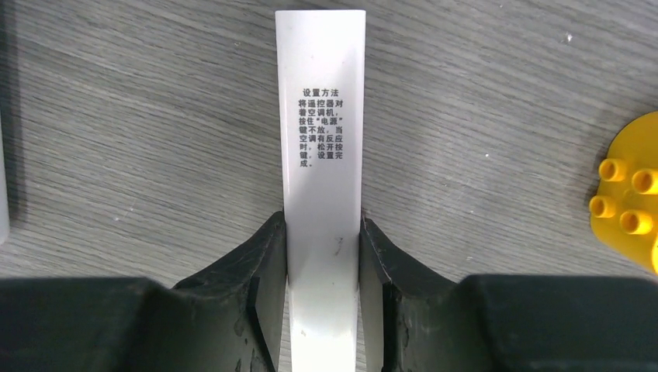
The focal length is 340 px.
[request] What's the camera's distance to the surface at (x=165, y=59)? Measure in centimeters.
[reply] Maybe 13.3 centimeters.
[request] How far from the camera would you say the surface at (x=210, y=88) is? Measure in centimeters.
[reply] That's 13.6 centimeters.
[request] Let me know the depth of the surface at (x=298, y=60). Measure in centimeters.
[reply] Somewhere near 11.0 centimeters.
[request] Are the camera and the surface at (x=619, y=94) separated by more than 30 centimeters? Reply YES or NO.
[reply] NO.
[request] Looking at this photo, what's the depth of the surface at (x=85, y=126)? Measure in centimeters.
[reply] It's 14.1 centimeters away.
